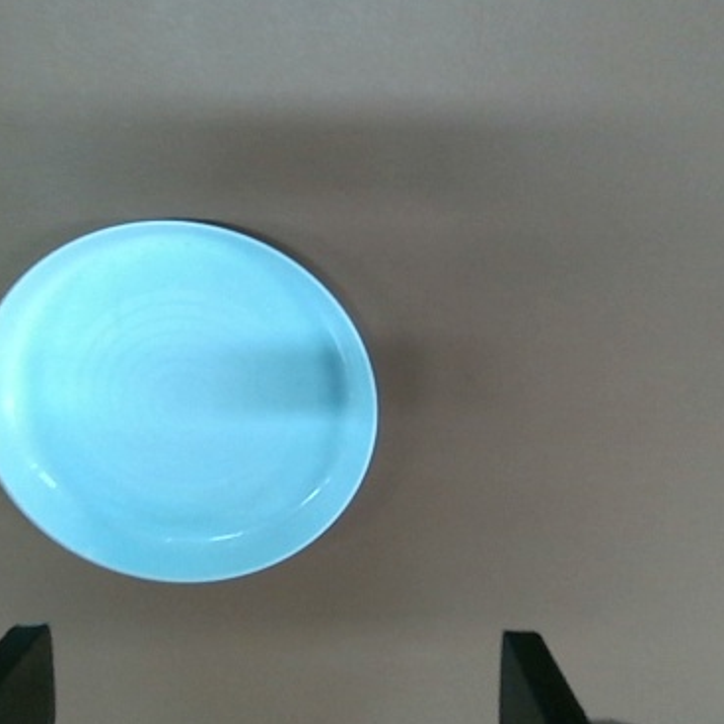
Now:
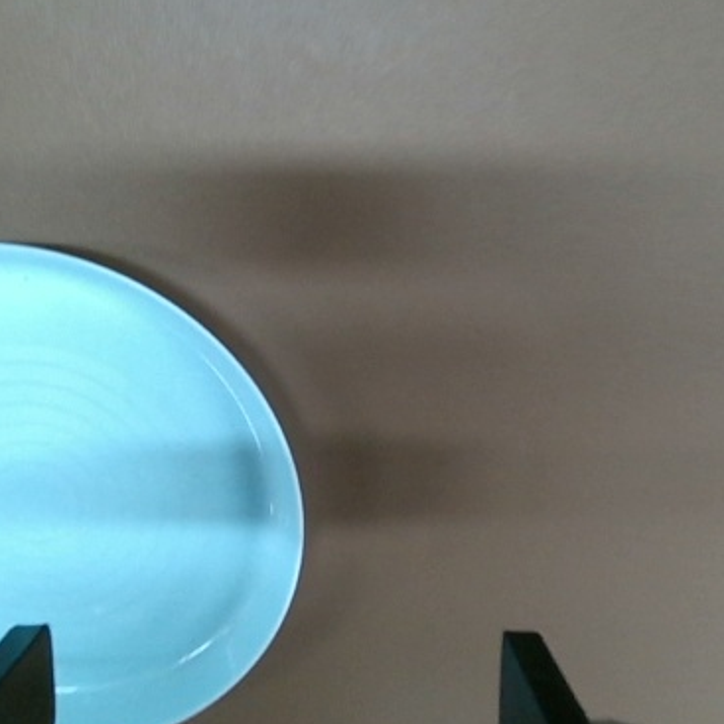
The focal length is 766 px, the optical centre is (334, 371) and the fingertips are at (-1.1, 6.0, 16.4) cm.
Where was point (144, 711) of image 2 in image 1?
[258, 552]
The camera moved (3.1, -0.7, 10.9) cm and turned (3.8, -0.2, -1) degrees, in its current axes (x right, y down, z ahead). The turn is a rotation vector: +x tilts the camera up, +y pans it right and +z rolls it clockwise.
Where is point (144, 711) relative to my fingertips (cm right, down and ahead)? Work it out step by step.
Match in image 1: (258, 552)
Lens distortion: small
Without the rotation = (258, 552) rotated by (-3.8, 0.2, 1) degrees = (256, 605)
Shift in x = 256 - 144 = 112 px
Pixels from centre = 256 - 334 = -78 px
Depth = (focal length * move right - pixels from centre * move ahead) / shift = (766 * 3.1 - (-78) * 10.9) / 112 = (2374.6 - (-850.2)) / 112 = 3224.8 / 112 = 28.8 cm
Right of the camera = (x - centre x) * depth / focal length = (144 - 334) * 28.8 / 766 = -7.1 cm
Down from the camera = (y - centre y) * depth / focal length = (711 - 371) * 28.8 / 766 = 12.8 cm
Offset = (right, down, depth) - fingertips = (-7.1, 12.8, 28.8) - (-1.1, 6.0, 16.4) = (-6.0, 6.8, 12.4) cm
Would closing now pinch that exact spot? no
